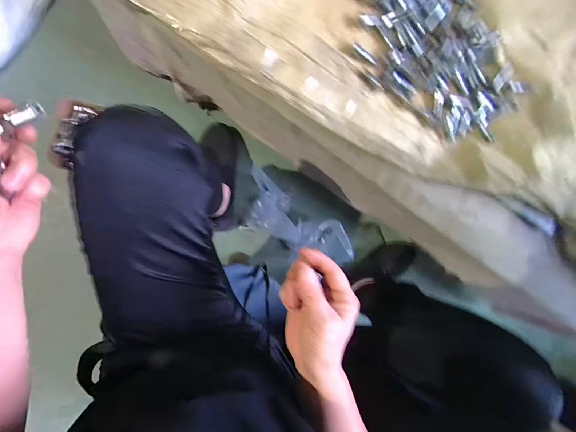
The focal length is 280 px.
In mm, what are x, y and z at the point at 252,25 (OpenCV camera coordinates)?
(-46, -238, 359)

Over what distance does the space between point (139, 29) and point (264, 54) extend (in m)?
0.232

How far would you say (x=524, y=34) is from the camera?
40.7 centimetres

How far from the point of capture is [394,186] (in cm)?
43.6

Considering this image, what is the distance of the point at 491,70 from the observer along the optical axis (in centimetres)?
41.2

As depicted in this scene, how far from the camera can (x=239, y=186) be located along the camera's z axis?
2.192ft

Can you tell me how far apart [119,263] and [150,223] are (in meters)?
0.058

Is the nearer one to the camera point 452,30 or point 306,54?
point 306,54

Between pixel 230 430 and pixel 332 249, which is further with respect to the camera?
pixel 332 249

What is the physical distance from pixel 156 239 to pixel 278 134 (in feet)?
1.011

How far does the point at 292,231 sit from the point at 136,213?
42.6 cm

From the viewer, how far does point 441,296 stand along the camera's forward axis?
2.675ft

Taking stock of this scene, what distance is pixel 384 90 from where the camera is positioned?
1.329 feet

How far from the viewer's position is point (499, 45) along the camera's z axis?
0.409 m

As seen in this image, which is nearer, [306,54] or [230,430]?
[230,430]

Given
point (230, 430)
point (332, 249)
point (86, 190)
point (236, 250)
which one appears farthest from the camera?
point (236, 250)

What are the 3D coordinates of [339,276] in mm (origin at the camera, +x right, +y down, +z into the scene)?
(50, 61, 280)

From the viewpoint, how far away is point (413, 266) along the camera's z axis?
72.8 cm

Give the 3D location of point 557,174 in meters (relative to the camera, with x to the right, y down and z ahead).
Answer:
(0.382, -0.058, 0.430)

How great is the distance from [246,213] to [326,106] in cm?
36.5

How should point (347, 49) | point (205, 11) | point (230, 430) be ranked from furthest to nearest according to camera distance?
point (347, 49), point (205, 11), point (230, 430)

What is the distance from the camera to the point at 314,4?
1.254 feet

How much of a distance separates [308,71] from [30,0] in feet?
2.277
